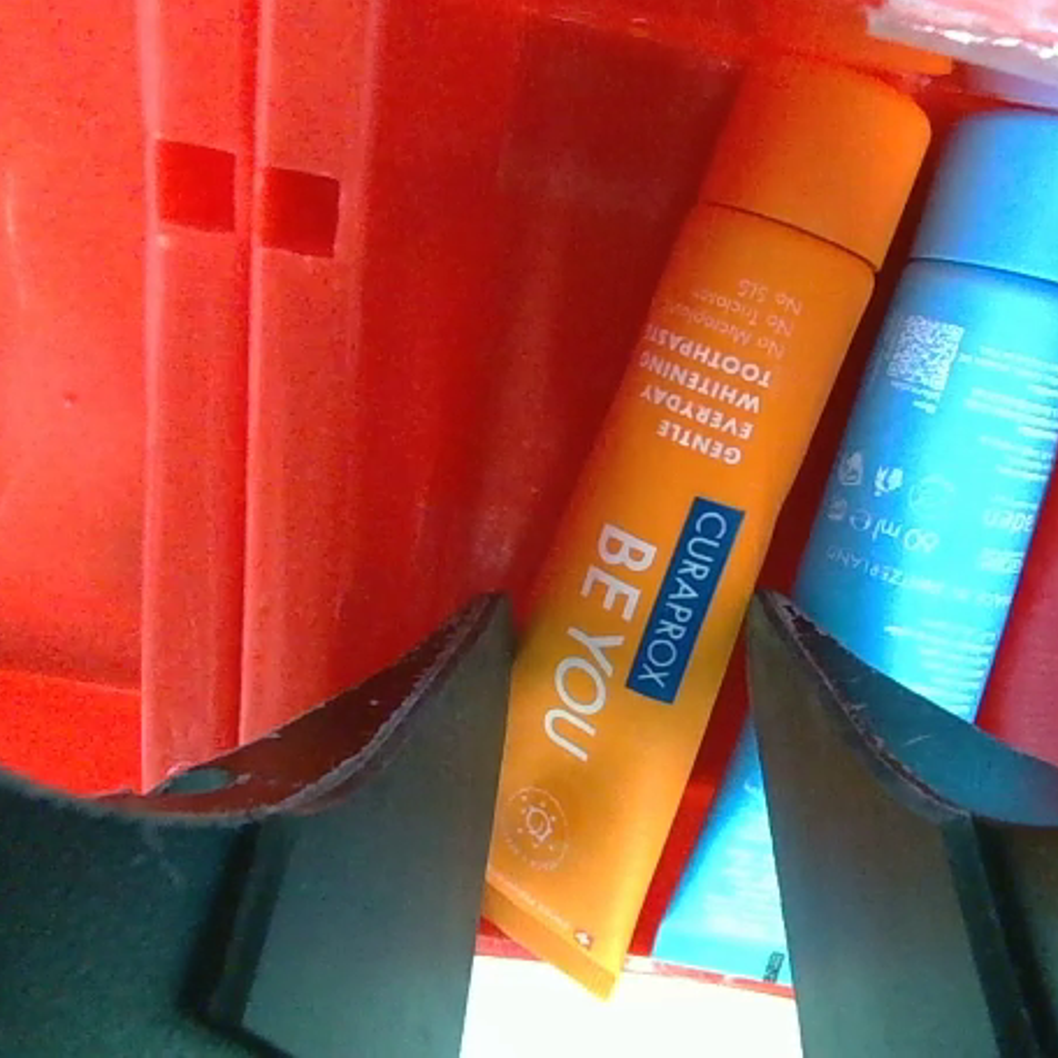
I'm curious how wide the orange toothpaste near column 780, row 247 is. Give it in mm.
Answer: 30 millimeters
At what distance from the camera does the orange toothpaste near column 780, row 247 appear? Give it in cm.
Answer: 12.7 centimeters
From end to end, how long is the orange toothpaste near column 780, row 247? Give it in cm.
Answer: 13.9 centimeters
